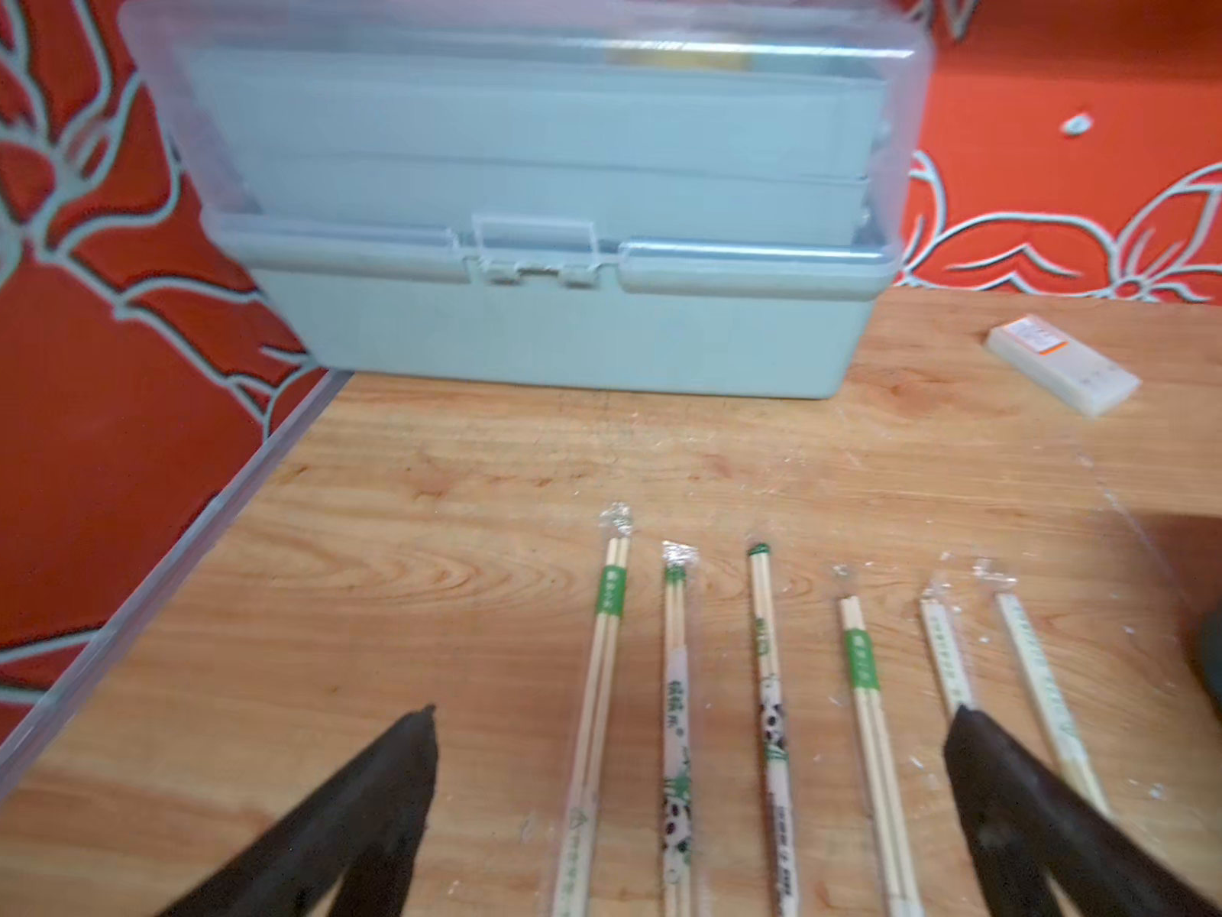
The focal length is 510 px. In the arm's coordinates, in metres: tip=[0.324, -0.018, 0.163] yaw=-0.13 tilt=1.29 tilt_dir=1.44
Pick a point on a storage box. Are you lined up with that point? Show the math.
Storage box: at (589, 192)
Spot straight below the gripper: (680, 885)
Error right in the picture ≈ -0.055 m
Error up in the picture ≈ 0.271 m
Picture right, in the arm's axes = (cos(yaw), sin(yaw)) = (cos(-0.13), sin(-0.13)) = (0.992, -0.130)
Picture up, in the arm's axes = (-sin(yaw), cos(yaw)) = (0.130, 0.992)
Move = error right * picture right + error up * picture up = -0.055 * (0.992, -0.130) + 0.271 * (0.130, 0.992) = (-0.019, 0.276) m
Goal = tip + move = (0.324, -0.018) + (-0.019, 0.276) = (0.305, 0.258) m
Length of the move = sqrt((-0.019)^2 + 0.276^2) = 0.277 m
Lined up (within 0.02 m)? 0.277 >= 0.02, so no
